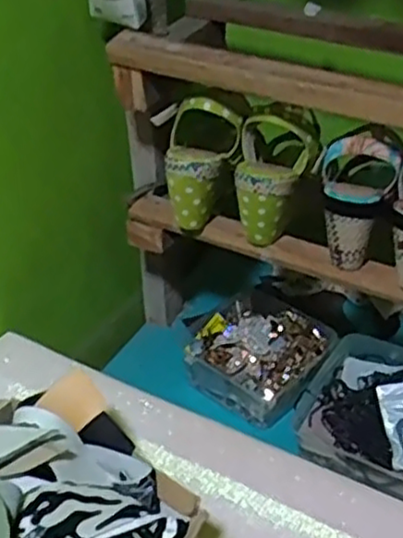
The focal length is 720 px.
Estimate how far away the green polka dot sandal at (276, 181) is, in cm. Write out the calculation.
Opposite edges: (285, 103), (260, 247)
Actual span ≈ 15.4 cm
Span in pixels = √((285 - 260)² + (247 - 103)²) = 146 px
Distance from the camera = focal length · actual span / span in pixels = 720 · 15.4 / 146 = 75.9 cm
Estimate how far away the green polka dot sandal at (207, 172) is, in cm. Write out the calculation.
Opposite edges: (221, 103), (179, 228)
Actual span ≈ 14.5 cm
Span in pixels = √((221 - 179)² + (228 - 103)²) = 132 px
Distance from the camera = focal length · actual span / span in pixels = 720 · 14.5 / 132 = 79.1 cm
